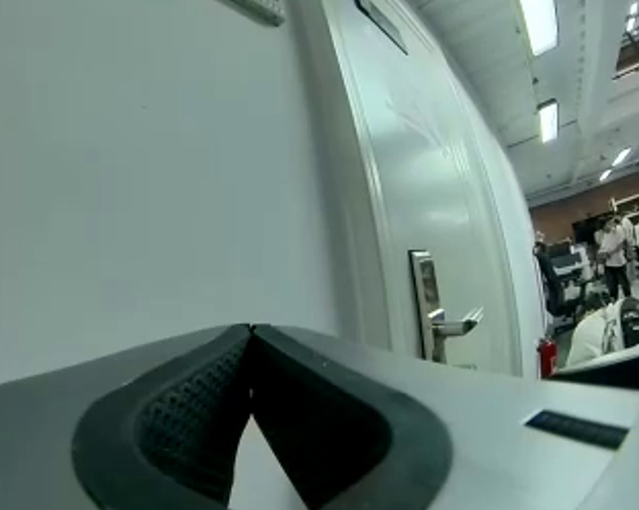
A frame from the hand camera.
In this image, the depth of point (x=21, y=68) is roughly 4.5 in.
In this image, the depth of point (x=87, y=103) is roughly 6.0 in.
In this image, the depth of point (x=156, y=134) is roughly 7.7 in.
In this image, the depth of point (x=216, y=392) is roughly 3.5 in.
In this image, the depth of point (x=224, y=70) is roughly 10.2 in.
